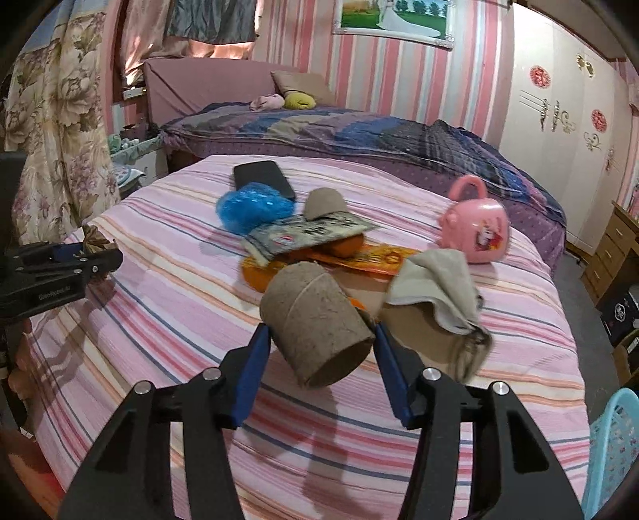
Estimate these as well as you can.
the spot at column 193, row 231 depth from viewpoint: 0.264 m
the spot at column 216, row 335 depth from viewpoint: 0.163 m
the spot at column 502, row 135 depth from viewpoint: 1.413 m
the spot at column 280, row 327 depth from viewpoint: 0.113 m
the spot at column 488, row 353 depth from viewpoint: 0.155 m
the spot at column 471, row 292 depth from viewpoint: 0.170 m
